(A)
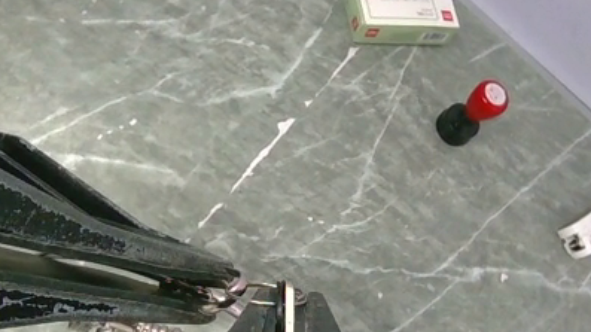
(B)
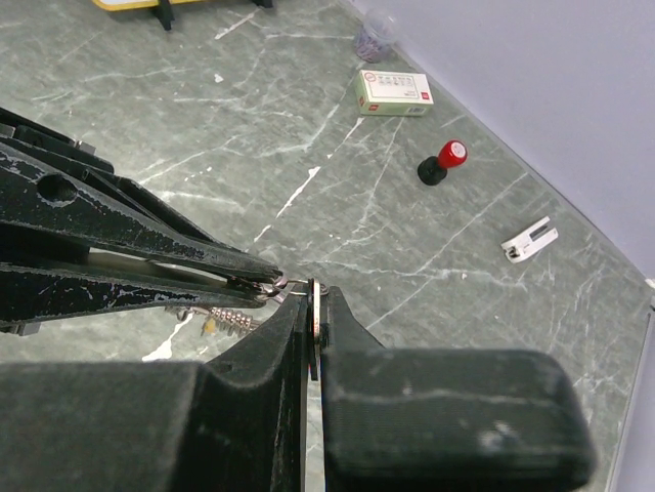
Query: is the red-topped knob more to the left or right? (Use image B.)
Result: Right
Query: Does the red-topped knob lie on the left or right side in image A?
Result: Right
